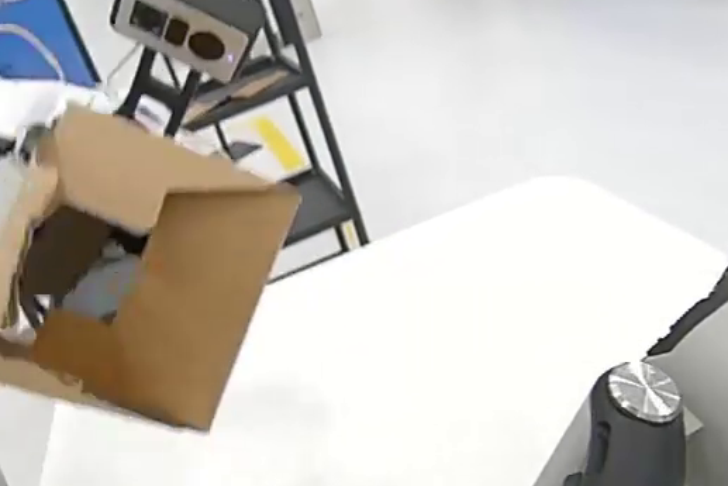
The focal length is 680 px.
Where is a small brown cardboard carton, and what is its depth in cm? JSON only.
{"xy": [209, 221], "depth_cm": 21.8}
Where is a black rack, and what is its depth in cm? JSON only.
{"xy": [278, 72], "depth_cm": 143.9}
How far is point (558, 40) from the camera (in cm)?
320.2
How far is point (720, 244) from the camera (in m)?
1.588
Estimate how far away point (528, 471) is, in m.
0.423
